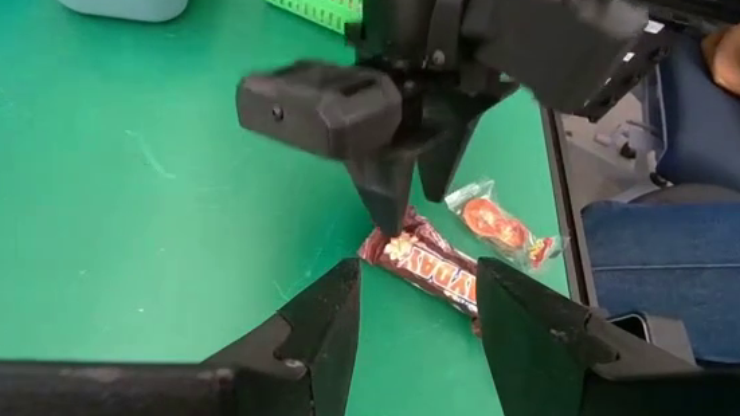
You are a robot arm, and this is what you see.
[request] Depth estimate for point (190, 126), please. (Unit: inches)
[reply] 11 inches.
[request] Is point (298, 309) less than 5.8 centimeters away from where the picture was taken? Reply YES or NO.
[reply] NO.
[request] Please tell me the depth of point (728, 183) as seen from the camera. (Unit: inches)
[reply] 33 inches.
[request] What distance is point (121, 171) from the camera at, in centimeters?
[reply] 25 centimeters.
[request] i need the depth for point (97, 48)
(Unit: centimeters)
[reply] 29 centimeters.
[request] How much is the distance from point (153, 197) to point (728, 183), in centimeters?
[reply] 100 centimeters.
